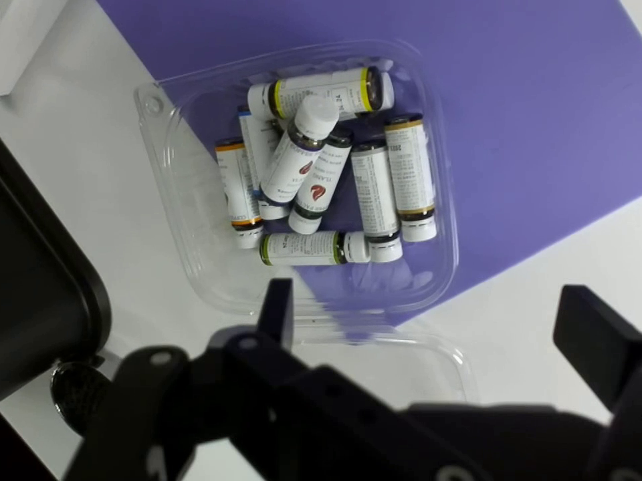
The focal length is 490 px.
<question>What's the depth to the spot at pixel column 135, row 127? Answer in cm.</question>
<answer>I'd estimate 38.7 centimeters.</answer>
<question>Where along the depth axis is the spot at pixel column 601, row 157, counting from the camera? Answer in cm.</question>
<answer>Looks like 28.3 centimeters.</answer>
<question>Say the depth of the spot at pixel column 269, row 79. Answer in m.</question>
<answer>0.335 meters from the camera.</answer>
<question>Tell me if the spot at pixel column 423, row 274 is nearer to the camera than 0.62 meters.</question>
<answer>Yep.</answer>
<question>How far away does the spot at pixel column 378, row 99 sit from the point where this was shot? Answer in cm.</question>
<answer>Roughly 28.1 centimeters from the viewpoint.</answer>
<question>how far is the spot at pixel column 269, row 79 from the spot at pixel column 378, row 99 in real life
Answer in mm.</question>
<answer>Somewhere around 92 millimeters.</answer>
